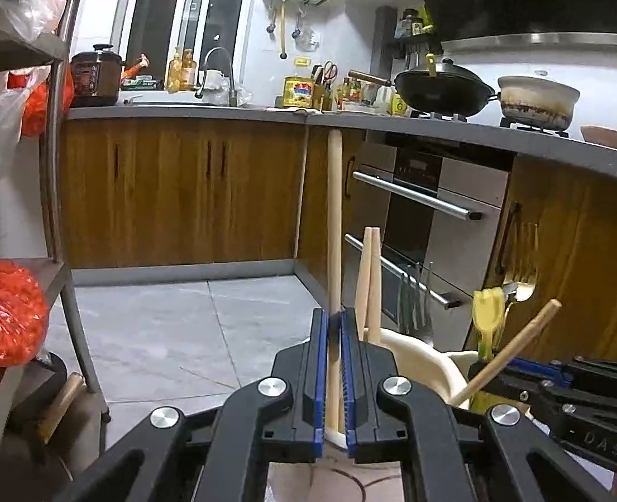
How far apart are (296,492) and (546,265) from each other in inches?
23.28

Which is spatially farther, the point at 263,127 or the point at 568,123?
the point at 263,127

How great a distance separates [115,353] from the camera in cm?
100.6

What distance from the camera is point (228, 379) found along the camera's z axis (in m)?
1.00

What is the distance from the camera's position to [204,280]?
1.57 metres

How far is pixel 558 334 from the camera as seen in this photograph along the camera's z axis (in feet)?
1.61

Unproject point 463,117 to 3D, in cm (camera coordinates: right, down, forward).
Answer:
(53.6, -46.2, 104.5)

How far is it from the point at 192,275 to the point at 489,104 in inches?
58.44

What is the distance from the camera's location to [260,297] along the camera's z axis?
59.11 inches

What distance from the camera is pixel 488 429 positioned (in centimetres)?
6.3

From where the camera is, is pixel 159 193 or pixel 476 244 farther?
pixel 159 193

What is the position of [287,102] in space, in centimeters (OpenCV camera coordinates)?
(-11.8, -78.6, 170.4)

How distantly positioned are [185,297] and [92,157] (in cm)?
71.6

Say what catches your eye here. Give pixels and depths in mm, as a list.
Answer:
- oven [425,217]: 833 mm
- long pale wooden chopstick [334,228]: 160 mm
- grey countertop [447,133]: 698 mm
- steel rack [51,150]: 497 mm

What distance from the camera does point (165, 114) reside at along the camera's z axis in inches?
48.18

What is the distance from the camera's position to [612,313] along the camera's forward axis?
387 millimetres

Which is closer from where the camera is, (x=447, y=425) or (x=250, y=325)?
(x=447, y=425)

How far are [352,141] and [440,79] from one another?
373 millimetres
